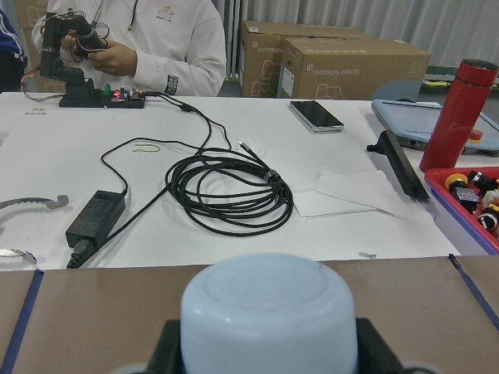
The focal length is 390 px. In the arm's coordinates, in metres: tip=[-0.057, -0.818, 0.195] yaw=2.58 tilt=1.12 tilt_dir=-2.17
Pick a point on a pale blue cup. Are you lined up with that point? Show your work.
Pale blue cup: pixel (269, 318)
Where the gripper would land if lowered straight down: (265, 337)
Error right in the picture ≈ -0.005 m
Error up in the picture ≈ -0.026 m (measured in the arm's xy plane; from this camera angle, the point appears above the landing spot)
Picture right, in the arm's axes = (cos(yaw), sin(yaw)) = (cos(2.58), sin(2.58)) = (-0.846, 0.533)
Picture up, in the arm's axes = (-sin(yaw), cos(yaw)) = (-0.533, -0.846)
Move = error right · picture right + error up · picture up = -0.005 · (-0.846, 0.533) + (-0.026) · (-0.533, -0.846) = (0.018, 0.019) m
Target = tip + move = (-0.057, -0.818) + (0.018, 0.019) = (-0.039, -0.799) m
Distance to move = √(0.018² + 0.019²) = 0.026 m
Lined up (within 0.02 m)? 0.026 ≥ 0.02, so no
